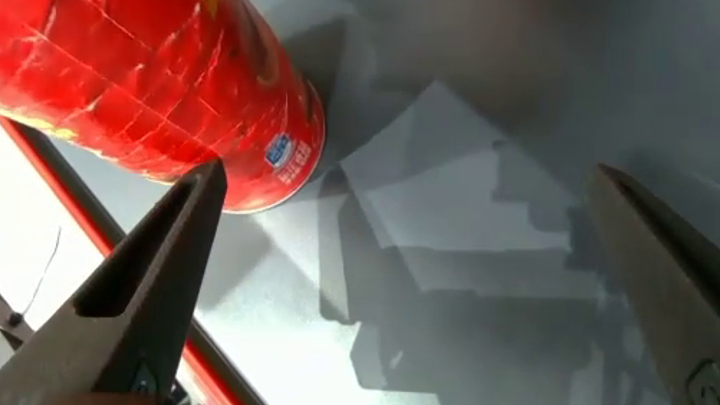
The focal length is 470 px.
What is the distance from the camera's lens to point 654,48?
0.658ft

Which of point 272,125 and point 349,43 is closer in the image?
point 272,125

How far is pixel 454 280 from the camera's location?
0.190 m

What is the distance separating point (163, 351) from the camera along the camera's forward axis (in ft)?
0.279

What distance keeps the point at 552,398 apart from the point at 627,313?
0.144 ft

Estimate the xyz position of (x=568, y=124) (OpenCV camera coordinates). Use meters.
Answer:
(0.090, -0.034, 0.198)

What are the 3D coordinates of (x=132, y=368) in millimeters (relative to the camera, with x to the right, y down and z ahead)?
(-35, 26, 74)

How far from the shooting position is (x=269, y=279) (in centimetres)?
20.1

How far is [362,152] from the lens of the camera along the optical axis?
207 millimetres

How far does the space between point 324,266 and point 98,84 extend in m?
0.119

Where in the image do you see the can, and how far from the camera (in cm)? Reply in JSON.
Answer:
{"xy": [120, 62], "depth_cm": 9.9}

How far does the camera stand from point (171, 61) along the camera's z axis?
10.8 cm

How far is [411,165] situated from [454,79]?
45 mm

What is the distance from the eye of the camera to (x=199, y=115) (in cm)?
12.5

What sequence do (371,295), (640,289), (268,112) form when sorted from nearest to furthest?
(640,289), (268,112), (371,295)

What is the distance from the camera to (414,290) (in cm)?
19.1
